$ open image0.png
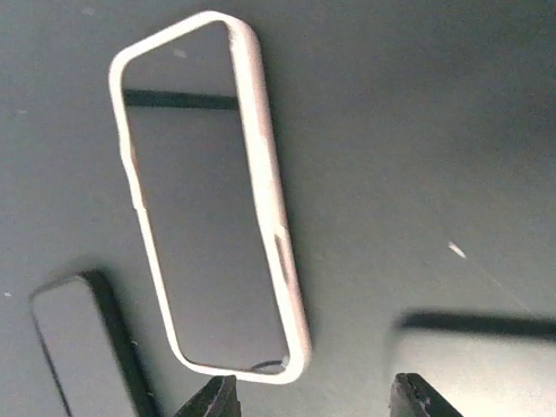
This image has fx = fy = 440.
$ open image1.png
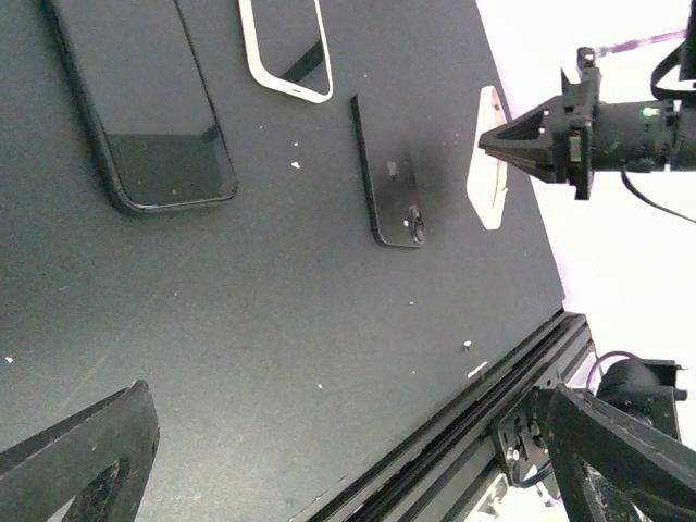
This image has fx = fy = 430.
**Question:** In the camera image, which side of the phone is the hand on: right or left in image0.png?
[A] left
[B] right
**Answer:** [B]

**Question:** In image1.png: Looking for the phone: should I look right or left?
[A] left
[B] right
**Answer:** [A]

